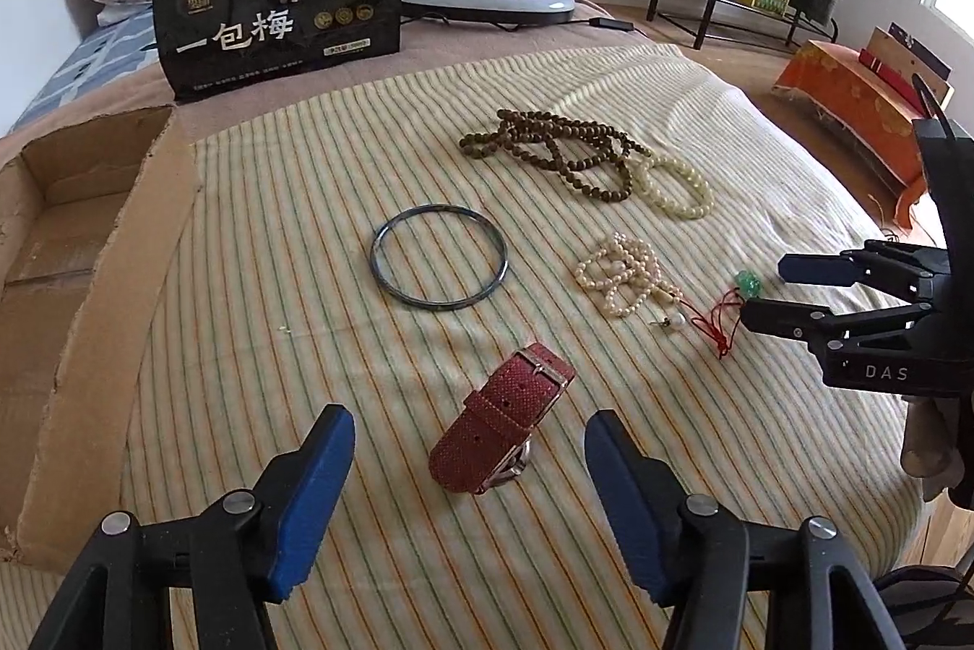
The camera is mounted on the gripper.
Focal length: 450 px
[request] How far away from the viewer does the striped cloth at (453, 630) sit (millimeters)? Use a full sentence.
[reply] In camera coordinates, the striped cloth at (453, 630) has a depth of 127mm.
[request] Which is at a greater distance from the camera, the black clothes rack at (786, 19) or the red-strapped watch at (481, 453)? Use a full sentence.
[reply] In terms of distance to the camera, between the black clothes rack at (786, 19) and the red-strapped watch at (481, 453) the larger belongs to the black clothes rack.
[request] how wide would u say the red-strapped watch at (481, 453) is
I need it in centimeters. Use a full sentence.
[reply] The red-strapped watch at (481, 453) is roughly 2.2cm across.
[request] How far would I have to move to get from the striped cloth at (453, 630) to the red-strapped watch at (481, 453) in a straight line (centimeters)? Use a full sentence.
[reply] Measured in 3D, the distance from the striped cloth at (453, 630) to the red-strapped watch at (481, 453) is 7.3cm.
